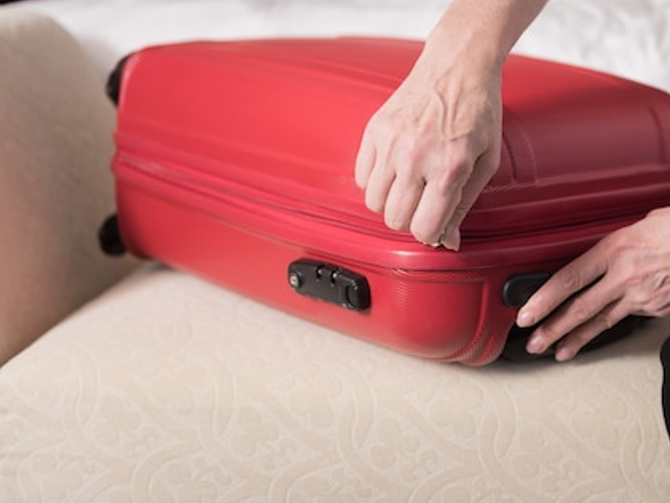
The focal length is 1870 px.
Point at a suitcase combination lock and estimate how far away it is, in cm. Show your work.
Position in the image: (331, 285)
Edges: (287, 270), (370, 297)
Apparent size = sqrt((370 - 287)^2 + (297 - 270)^2) = 87 px
True size: about 6.8 cm
Depth = focal length * true size / apparent size = 1870 * 6.8 / 87 = 146.2 cm
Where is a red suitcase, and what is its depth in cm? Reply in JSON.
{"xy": [305, 211], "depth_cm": 148.8}
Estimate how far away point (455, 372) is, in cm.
149.5
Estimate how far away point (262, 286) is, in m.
1.566
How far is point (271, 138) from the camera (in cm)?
152.0
